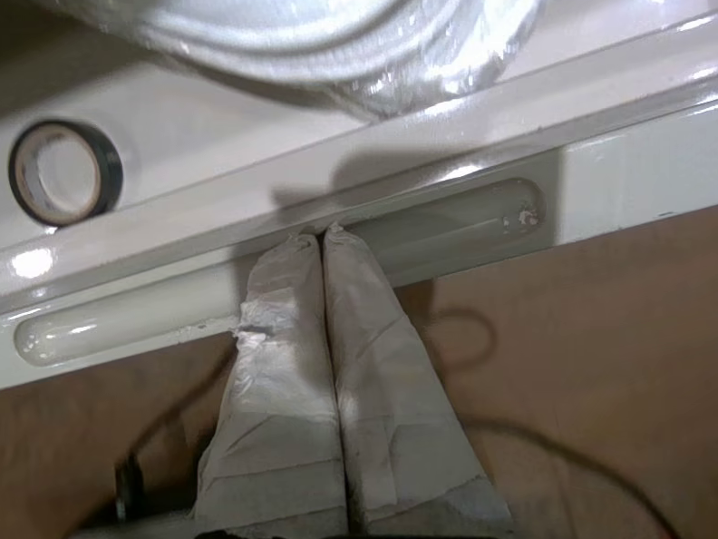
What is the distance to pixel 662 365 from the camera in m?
0.75

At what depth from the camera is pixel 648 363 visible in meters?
0.75

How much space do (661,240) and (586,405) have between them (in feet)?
0.71

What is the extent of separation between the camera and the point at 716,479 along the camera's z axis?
77.4cm

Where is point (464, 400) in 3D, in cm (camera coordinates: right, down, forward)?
(13.1, 16.7, 76.6)

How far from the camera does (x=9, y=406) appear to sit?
2.539 ft

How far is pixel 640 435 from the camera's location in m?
0.77

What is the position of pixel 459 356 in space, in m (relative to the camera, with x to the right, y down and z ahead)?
(0.122, 0.109, 0.754)

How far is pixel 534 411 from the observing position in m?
0.77

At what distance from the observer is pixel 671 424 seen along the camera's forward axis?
0.77 metres

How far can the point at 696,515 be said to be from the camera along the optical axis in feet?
2.56

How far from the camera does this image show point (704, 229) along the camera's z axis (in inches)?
28.10

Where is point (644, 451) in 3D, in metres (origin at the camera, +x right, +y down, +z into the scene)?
(0.352, 0.228, 0.776)
